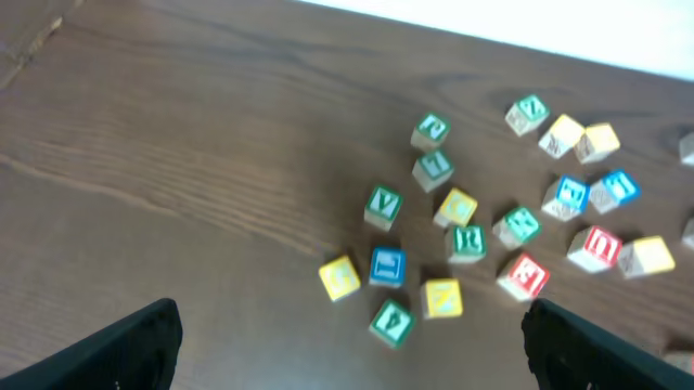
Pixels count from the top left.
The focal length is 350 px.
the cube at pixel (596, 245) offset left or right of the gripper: Right: 24.1 cm.
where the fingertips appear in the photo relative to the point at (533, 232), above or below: Below.
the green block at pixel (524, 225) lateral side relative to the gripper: Right.
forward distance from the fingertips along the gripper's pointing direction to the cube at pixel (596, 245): 21.4 cm.
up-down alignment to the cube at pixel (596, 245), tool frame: Down: 12.1 cm.
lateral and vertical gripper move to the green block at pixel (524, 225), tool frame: Right: 17.3 cm, then down: 10.7 cm.
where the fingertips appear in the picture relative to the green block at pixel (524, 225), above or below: Below.
